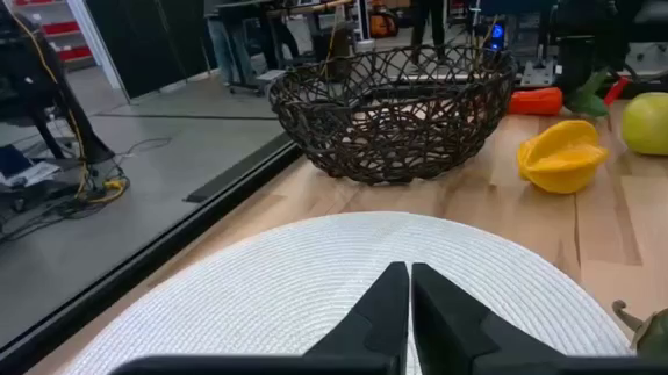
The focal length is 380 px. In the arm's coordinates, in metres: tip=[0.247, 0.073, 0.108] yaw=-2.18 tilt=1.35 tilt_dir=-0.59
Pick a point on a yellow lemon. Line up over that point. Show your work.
Yellow lemon: pixel (561, 156)
Where the gripper would land: below the picture
Error right in the picture: about 0.171 m
Error up in the picture: about 0.275 m
Picture right, in the arm's axes = (cos(yaw), sin(yaw)) = (cos(-2.18), sin(-2.18)) = (-0.572, -0.820)
Picture up, in the arm's axes = (-sin(yaw), cos(yaw)) = (0.820, -0.572)
Move = error right * picture right + error up * picture up = 0.171 * (-0.572, -0.820) + 0.275 * (0.820, -0.572) = (0.128, -0.298) m
New position = tip + move = (0.247, 0.073) + (0.128, -0.298) = (0.375, -0.225) m
Length of the move = sqrt(0.128^2 + (-0.298)^2) = 0.324 m
Lined up before moving (within 0.02 m)? 0.324 >= 0.02, so no
